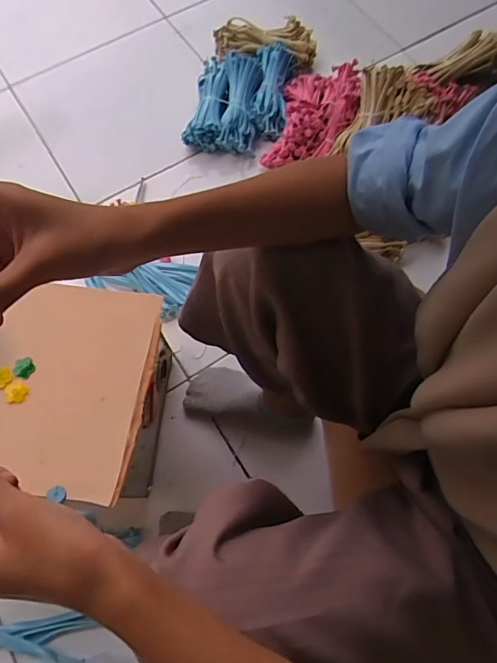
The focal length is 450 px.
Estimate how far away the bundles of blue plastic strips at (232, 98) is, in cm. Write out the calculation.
Edges: (183, 142), (292, 53)
True size ≈ 28.8 cm
Size in the image = √((292 - 183)² + (142 - 53)²) = 141 px
Depth = focal length × true size / size in the image = 450 × 28.8 / 141 = 91.9 cm
